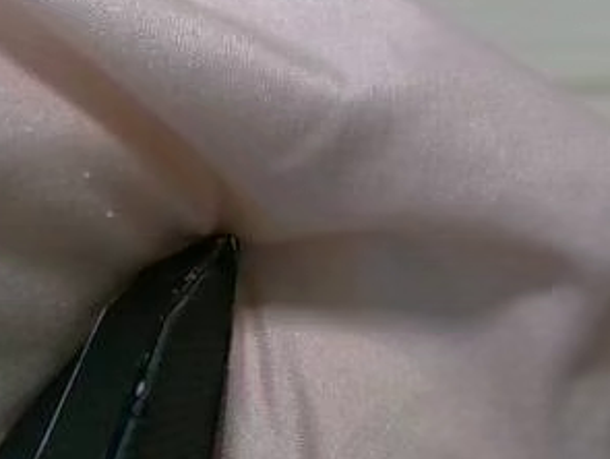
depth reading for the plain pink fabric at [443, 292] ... 4.2 in
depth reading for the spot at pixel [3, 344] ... 3.4 in
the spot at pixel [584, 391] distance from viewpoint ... 4.2 in
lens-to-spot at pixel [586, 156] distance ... 3.9 in
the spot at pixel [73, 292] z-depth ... 3.6 in
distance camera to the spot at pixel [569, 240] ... 3.8 in
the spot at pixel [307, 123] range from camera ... 3.6 in
